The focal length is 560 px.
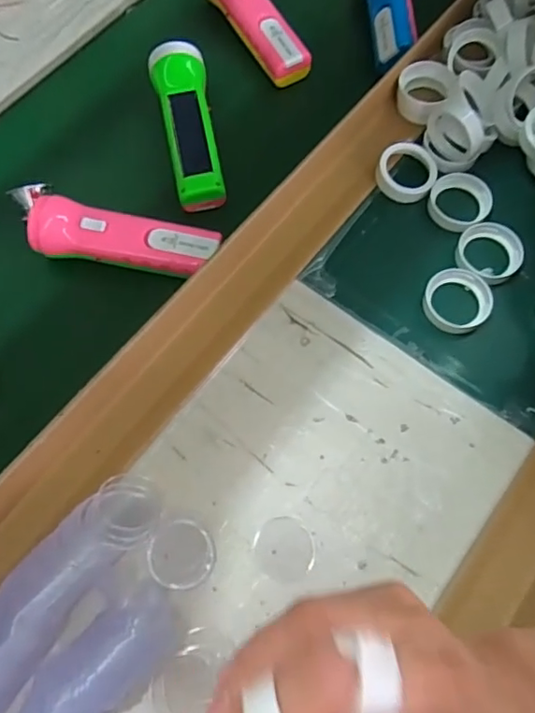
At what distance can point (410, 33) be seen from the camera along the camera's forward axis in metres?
0.560

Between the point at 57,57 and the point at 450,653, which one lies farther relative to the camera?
the point at 57,57

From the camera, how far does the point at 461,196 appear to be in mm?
526

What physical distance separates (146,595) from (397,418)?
224mm

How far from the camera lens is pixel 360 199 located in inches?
20.14

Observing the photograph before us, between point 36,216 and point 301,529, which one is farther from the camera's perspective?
point 36,216

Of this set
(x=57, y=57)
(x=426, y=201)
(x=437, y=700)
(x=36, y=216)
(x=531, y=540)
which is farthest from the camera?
(x=57, y=57)

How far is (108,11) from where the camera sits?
0.630m

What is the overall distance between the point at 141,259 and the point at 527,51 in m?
0.395

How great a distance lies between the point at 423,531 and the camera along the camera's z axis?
0.409 metres

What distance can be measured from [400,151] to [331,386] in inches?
9.22

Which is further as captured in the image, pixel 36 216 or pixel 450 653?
pixel 36 216

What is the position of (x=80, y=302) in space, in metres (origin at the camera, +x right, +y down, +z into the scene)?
(-0.167, -0.049, 0.509)

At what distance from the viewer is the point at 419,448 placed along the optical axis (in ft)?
1.413

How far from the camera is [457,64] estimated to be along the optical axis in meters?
0.537

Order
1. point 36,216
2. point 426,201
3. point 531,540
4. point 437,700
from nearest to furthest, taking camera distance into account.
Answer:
1. point 437,700
2. point 531,540
3. point 36,216
4. point 426,201

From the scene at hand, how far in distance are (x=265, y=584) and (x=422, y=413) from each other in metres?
0.174

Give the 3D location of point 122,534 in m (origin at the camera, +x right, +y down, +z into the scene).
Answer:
(-0.103, 0.125, 0.401)

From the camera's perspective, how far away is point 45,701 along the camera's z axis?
34.5cm

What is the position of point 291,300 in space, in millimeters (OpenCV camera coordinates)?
(20, -47, 476)

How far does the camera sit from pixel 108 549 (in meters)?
0.397

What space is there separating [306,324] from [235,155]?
189 mm

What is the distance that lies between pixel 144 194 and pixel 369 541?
1.164 feet
